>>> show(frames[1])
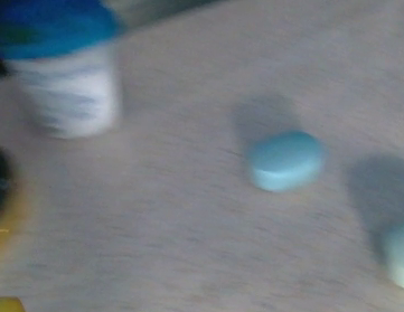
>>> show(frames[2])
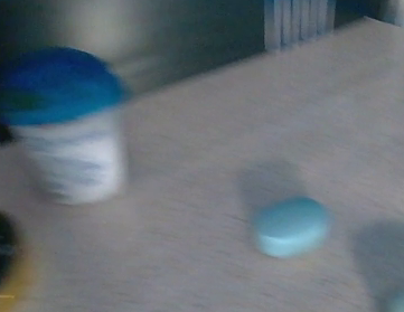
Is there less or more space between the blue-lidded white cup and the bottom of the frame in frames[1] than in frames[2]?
more

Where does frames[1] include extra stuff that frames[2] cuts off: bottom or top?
bottom

